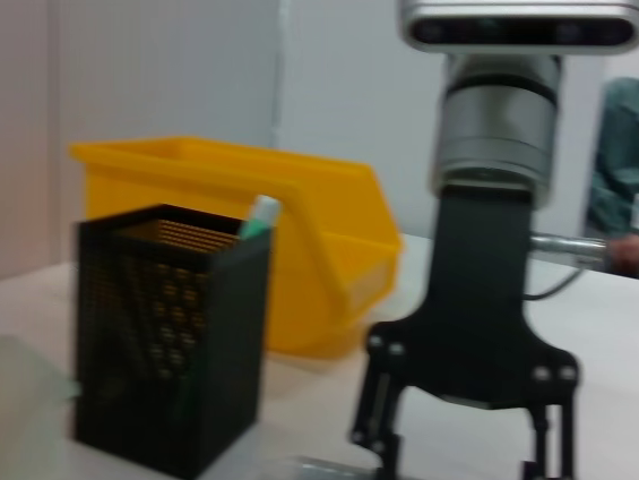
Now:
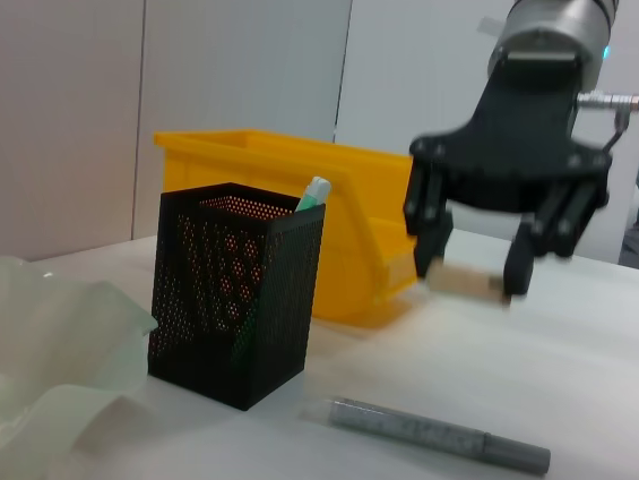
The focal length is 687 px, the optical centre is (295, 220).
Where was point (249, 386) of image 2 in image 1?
[195, 453]
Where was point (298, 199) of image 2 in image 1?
[242, 222]
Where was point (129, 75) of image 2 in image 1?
[43, 79]
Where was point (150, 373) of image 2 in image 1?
[73, 438]
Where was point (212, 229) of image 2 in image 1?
[142, 266]
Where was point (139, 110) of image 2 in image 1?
[57, 119]
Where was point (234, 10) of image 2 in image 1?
[162, 6]
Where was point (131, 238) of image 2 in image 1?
[53, 262]
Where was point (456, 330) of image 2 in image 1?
hidden
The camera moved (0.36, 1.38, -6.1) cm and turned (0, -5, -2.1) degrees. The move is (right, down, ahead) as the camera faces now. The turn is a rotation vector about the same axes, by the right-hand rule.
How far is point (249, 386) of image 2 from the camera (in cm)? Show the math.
In image 1: (195, 453)
Lens distortion: small
Corrected for the turn = (195, 453) rotated by (0, 5, 2.1) degrees = (247, 448)
Shift in y = 448 − 386 = 62 px
Pixels from centre = 448 − 220 = 228 px
Depth = (focal length × move down − pixels from centre × move ahead) / shift = (687 × 1.38 − 228 × (-6.1)) / 62 = (948.06 − (-1390.8)) / 62 = 2338.86 / 62 = 37.7 cm
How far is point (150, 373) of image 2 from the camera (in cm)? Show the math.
In image 1: (73, 438)
Lens distortion: small
Corrected for the turn = (73, 438) rotated by (0, 5, 2.1) degrees = (130, 426)
Shift in y = 426 − 373 = 53 px
Pixels from centre = 426 − 220 = 206 px
Depth = (focal length × move down − pixels from centre × move ahead) / shift = (687 × 1.38 − 206 × (-6.1)) / 53 = (948.06 − (-1256.6)) / 53 = 2204.66 / 53 = 41.6 cm
